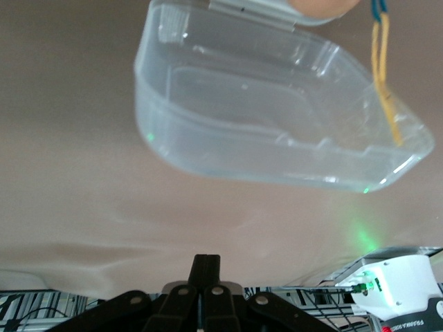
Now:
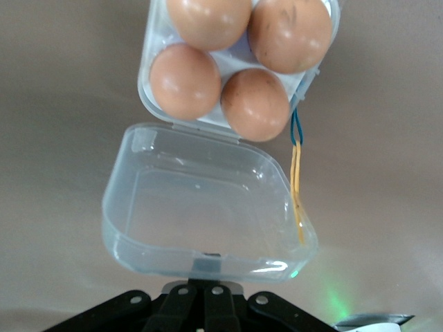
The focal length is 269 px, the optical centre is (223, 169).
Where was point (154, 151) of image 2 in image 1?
[186, 42]
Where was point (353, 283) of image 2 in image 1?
[389, 216]
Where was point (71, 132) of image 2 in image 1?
[80, 35]
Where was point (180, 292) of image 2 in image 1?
on the gripper
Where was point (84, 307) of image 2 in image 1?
[117, 241]
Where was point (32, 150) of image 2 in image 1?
[38, 62]
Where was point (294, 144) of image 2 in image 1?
[377, 20]
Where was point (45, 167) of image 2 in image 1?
[56, 84]
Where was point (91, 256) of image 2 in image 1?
[119, 190]
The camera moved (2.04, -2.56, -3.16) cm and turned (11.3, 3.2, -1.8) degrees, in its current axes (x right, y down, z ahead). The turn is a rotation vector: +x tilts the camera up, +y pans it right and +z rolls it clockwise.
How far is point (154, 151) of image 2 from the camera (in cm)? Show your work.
Same point in image 1: (186, 42)
Lens distortion: small
Without the rotation = (186, 42) rotated by (-11.3, -3.2, 1.8) degrees = (177, 100)
Disparity in y = 100 - 151 = -51 px
Pixels from centre = 100 - 169 = -69 px
Depth = (focal length * move down - pixels from centre * move ahead) / disparity = (269 * (-2.56) - (-69) * (-3.16)) / (-51) = (-688.64 - 218.04) / (-51) = -906.68 / (-51) = 17.8 cm
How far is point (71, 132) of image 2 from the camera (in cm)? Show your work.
Same point in image 1: (80, 35)
Lens distortion: small
Without the rotation = (80, 35) rotated by (-11.3, -3.2, 1.8) degrees = (75, 89)
Disparity in y = 89 - 132 = -43 px
Pixels from centre = 89 - 169 = -80 px
Depth = (focal length * move down - pixels from centre * move ahead) / disparity = (269 * (-2.56) - (-80) * (-3.16)) / (-43) = (-688.64 - 252.8) / (-43) = -941.44 / (-43) = 21.9 cm
